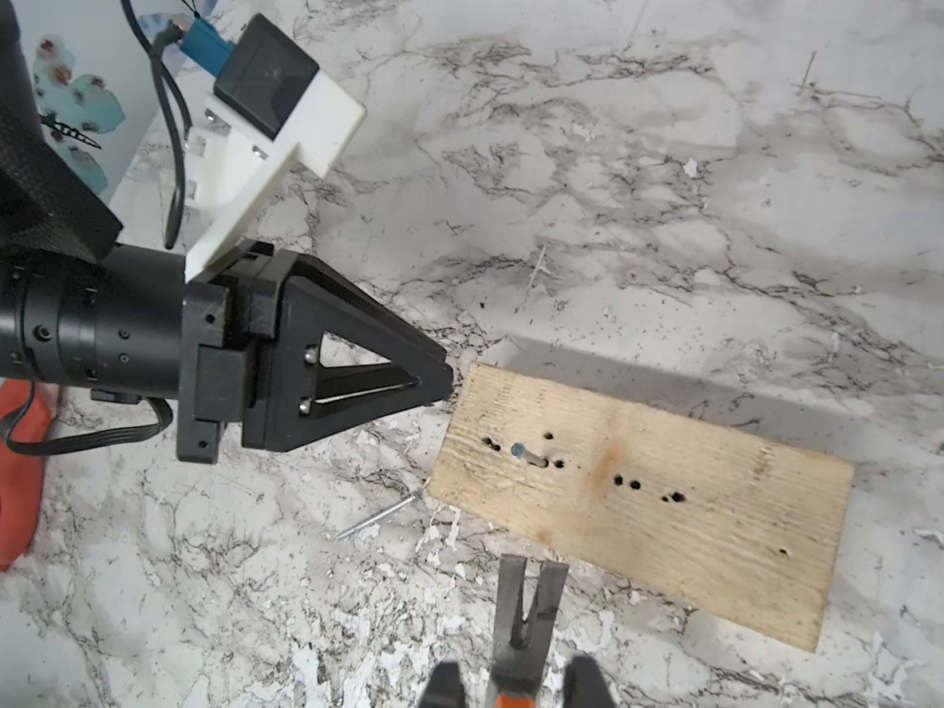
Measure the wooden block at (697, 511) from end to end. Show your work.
Physical span ~ 19.5 cm
Edges: (450, 426), (834, 558)
Span in pixels = sqrt((834 - 450)**2 + (558 - 426)**2) = 406 px
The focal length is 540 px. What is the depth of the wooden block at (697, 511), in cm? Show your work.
Distance = focal length * physical span / span in pixels = 540 * 19.5 / 406 = 25.9 cm
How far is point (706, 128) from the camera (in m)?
0.348
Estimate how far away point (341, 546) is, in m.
0.364
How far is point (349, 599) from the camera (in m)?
0.351
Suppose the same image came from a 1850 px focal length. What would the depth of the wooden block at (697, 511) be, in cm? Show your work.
Distance = focal length * physical span / span in pixels = 1850 * 19.5 / 406 = 88.9 cm
